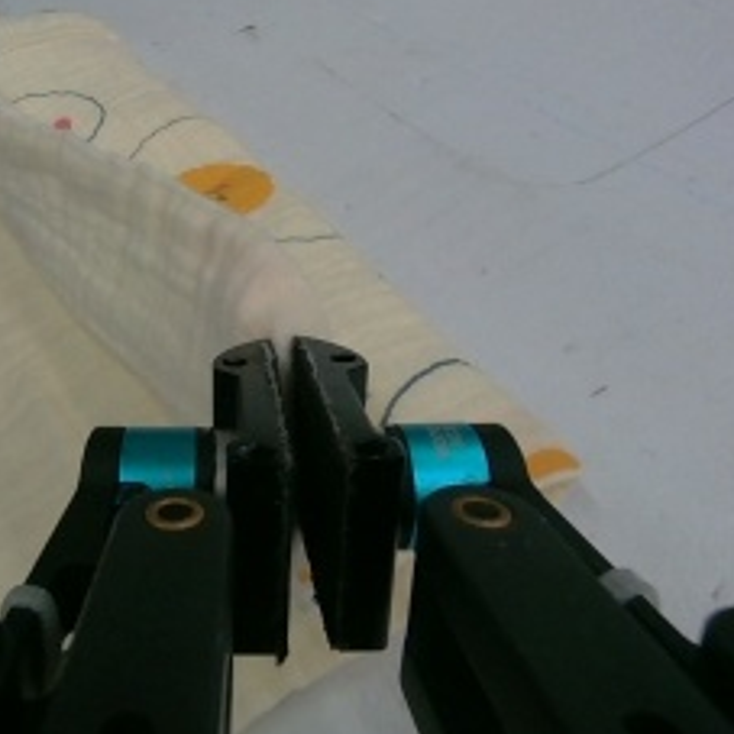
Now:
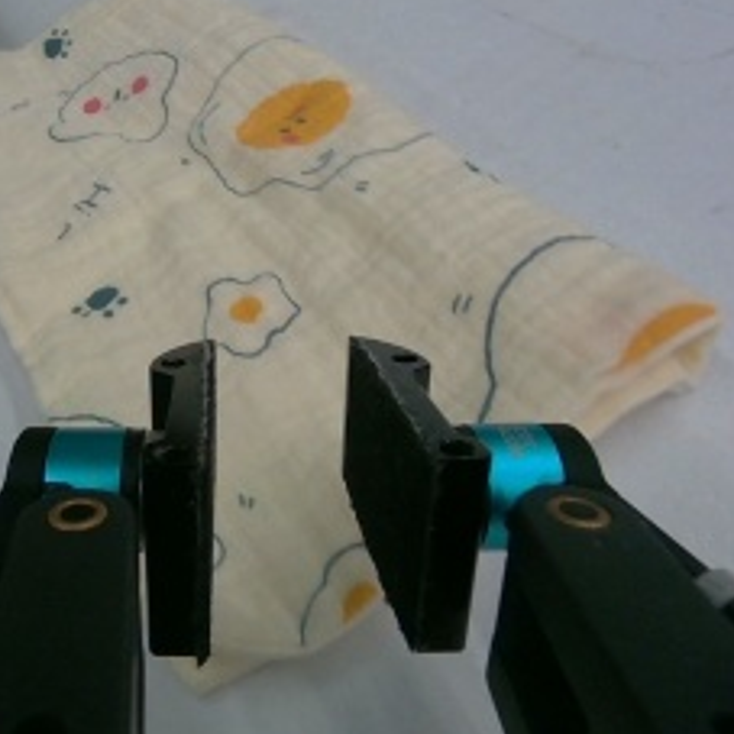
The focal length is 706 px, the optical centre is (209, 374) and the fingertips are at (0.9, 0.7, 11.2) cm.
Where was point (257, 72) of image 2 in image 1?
[182, 144]
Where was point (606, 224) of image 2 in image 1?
[472, 354]
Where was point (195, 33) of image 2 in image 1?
[125, 91]
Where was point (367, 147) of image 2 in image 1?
[284, 233]
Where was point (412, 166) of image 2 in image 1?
[324, 260]
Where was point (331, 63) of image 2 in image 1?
[252, 153]
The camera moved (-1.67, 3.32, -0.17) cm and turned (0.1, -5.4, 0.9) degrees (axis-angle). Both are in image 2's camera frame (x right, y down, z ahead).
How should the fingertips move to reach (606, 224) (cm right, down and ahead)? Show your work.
Same point in image 1: (472, 354)
Lens distortion: small
Without the rotation = (472, 354) rotated by (-0.1, 5.4, -0.9) degrees = (550, 350)
Disparity in y = 350 - 224 = 126 px
Pixels from centre = 350 - 374 = -24 px
Depth = (focal length × move down - pixels from centre × move ahead) / disparity = (706 × 3.32 - (-24) × (-0.17)) / 126 = (2343.92 - 4.08) / 126 = 2339.84 / 126 = 18.6 cm
Right of the camera = (x - centre x) × depth / focal length = (606 - 209) × 18.6 / 706 = 10.5 cm
Down from the camera = (y - centre y) × depth / focal length = (224 - 374) × 18.6 / 706 = -4.0 cm
Offset = (right, down, depth) - fingertips = (10.5, -4.0, 18.6) - (0.9, 0.7, 11.2) = (9.6, -4.7, 7.4) cm
Would the fingertips close on that exact spot? no
